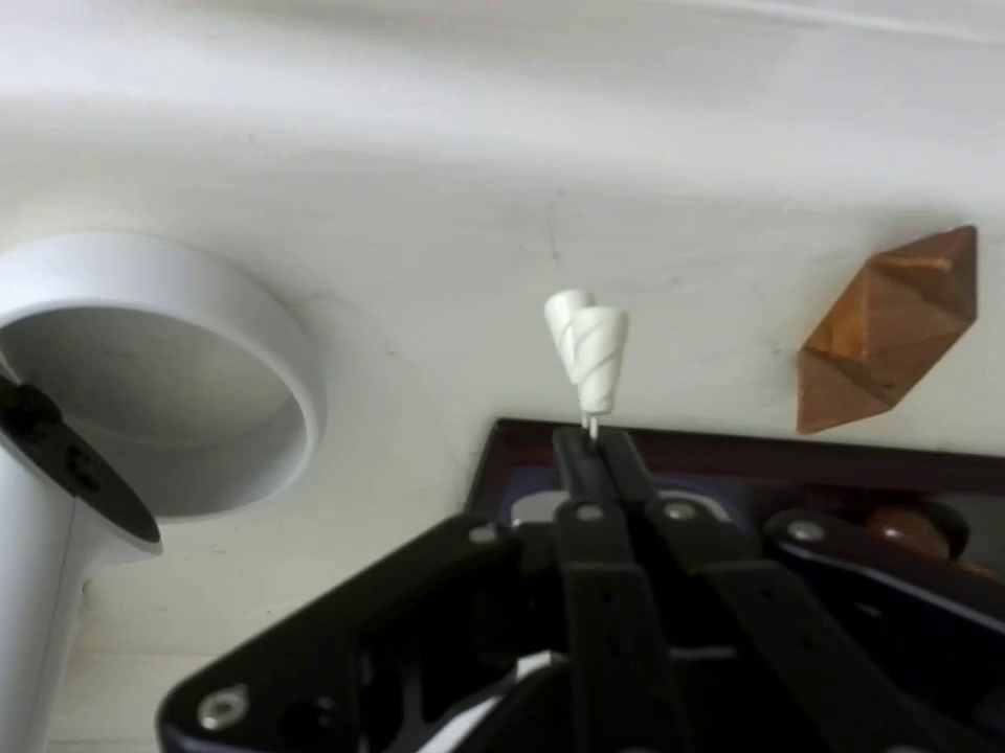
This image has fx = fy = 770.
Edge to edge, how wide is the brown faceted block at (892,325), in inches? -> About 1.2 inches.
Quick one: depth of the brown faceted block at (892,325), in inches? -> Depth: 7.8 inches.
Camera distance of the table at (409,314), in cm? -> It's 20.5 centimeters away.
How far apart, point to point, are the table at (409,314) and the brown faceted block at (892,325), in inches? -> That's roughly 4.9 inches.
